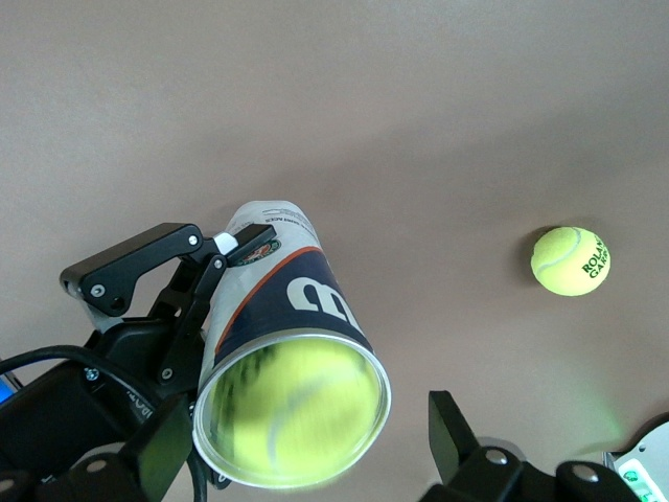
Operator: Report the point-to-point distance between the blurred yellow tennis ball at column 287, row 403 and point column 231, row 318.
Robot: ~5 cm
Operator: Report the point-to-point distance between point column 471, row 373 and point column 594, row 219.
Robot: ~23 cm
Operator: Report the point-to-point distance between point column 609, row 120 and point column 39, row 40.
Robot: ~52 cm
Operator: Report the point-to-point distance between point column 476, row 135 and point column 536, row 114.
Robot: ~6 cm
Operator: How far from the camera would you say point column 231, row 318 is?
Robot: It's about 19 cm away.
